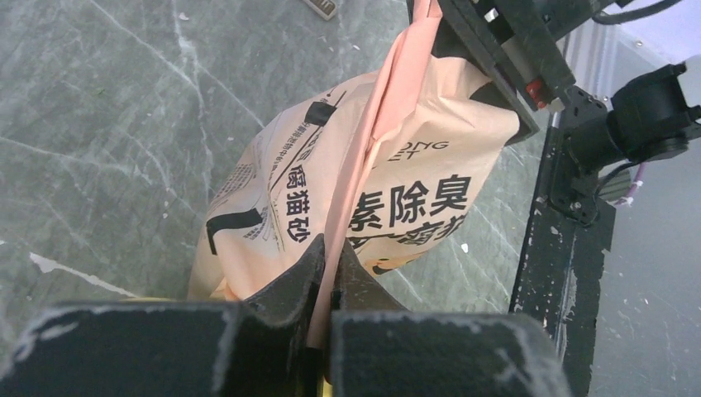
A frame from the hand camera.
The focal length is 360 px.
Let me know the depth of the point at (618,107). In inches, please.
15.7
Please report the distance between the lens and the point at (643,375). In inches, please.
16.8
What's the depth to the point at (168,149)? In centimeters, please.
32.7
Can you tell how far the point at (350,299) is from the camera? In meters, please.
0.081
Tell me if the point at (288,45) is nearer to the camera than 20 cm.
No.
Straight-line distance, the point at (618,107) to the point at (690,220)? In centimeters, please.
27.6
